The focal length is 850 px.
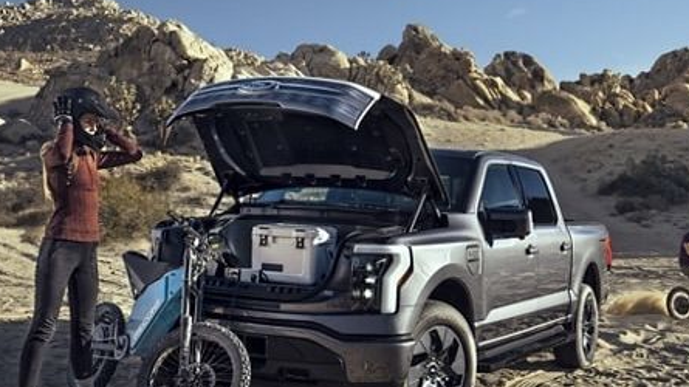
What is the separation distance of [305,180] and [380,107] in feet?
3.92

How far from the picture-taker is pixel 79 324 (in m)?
5.27

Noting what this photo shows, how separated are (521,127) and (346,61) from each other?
1569 centimetres

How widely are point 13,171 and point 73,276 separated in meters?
26.8

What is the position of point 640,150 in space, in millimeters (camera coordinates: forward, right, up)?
(43090, 15098, 2176)

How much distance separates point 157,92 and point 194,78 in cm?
191

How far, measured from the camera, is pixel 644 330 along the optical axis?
1033 centimetres

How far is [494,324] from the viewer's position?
601 centimetres

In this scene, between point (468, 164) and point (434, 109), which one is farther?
point (434, 109)

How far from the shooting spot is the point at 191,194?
2773 cm

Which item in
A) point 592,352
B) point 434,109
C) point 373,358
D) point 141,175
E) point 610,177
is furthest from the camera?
point 434,109

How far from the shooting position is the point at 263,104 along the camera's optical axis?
554cm

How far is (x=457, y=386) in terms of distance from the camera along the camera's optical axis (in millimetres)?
5377

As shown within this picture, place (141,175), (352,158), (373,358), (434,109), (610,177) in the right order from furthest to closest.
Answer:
(434,109)
(610,177)
(141,175)
(352,158)
(373,358)

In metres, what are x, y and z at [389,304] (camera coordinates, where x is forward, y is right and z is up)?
(4.91, 0.26, -0.64)

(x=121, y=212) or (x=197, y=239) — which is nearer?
(x=197, y=239)

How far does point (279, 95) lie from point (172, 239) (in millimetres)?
1250

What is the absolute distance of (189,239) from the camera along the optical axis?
5.06m

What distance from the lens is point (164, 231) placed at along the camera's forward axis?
19.3 ft

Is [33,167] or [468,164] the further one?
[33,167]

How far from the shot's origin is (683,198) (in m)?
34.3

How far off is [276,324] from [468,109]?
58.6m

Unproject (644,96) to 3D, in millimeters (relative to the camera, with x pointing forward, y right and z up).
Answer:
(72205, 25703, 8284)
